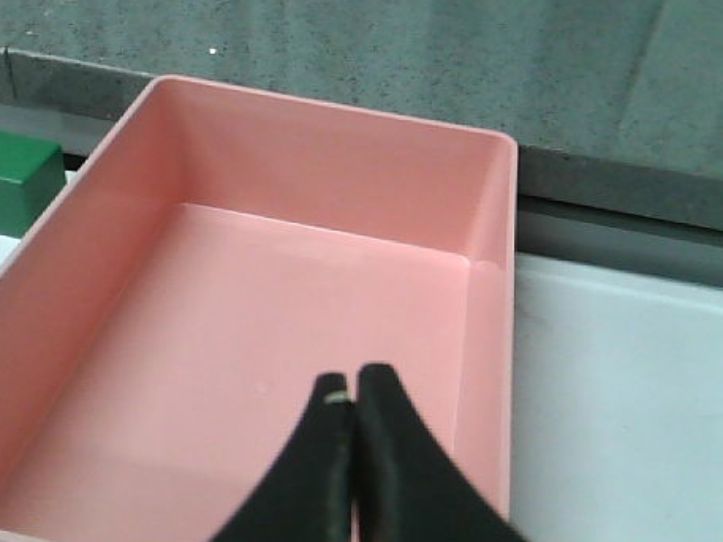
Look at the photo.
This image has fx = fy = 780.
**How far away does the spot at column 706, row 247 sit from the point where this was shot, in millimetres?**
around 546 mm

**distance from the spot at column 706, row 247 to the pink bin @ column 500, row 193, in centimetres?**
around 16.4 cm

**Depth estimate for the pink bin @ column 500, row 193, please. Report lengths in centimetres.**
around 49.0 cm

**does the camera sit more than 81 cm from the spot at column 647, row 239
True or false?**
false

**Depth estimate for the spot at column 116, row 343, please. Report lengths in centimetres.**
around 45.7 cm

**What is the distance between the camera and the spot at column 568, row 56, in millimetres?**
around 612 mm

